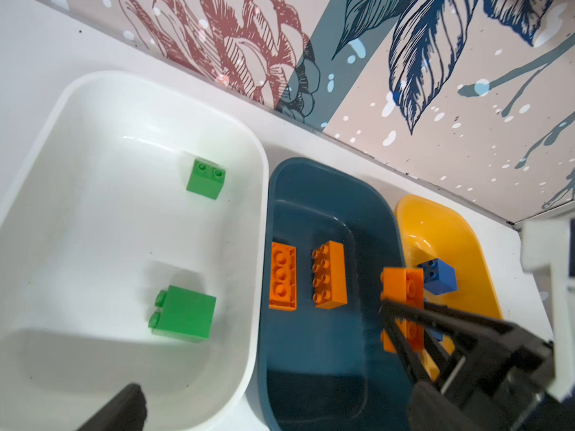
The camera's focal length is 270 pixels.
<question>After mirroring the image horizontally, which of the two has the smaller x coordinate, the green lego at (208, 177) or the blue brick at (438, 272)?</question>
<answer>the blue brick</answer>
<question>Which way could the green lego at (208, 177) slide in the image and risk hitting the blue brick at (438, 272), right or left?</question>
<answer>right</answer>
